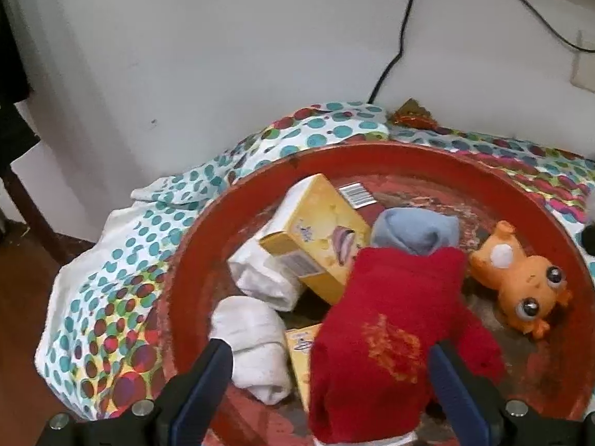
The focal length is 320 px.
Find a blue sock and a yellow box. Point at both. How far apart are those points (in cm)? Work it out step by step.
Blue sock: at (415, 232), depth: about 18.5 cm
Yellow box: at (319, 229), depth: about 18.2 cm
Gap across the image: about 5.7 cm
Depth gap = 18.5 - 18.2 = 0.3 cm
Straight-line distance = sqrt(gap across the image^2 + depth gap^2) = sqrt(5.7^2 + 0.3^2) = 5.7 cm
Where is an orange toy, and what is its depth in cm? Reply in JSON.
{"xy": [524, 281], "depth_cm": 18.9}
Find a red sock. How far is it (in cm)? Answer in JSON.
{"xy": [387, 338], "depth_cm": 12.9}
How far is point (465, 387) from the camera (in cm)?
8.0
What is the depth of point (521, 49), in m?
0.30
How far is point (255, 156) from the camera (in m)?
0.38
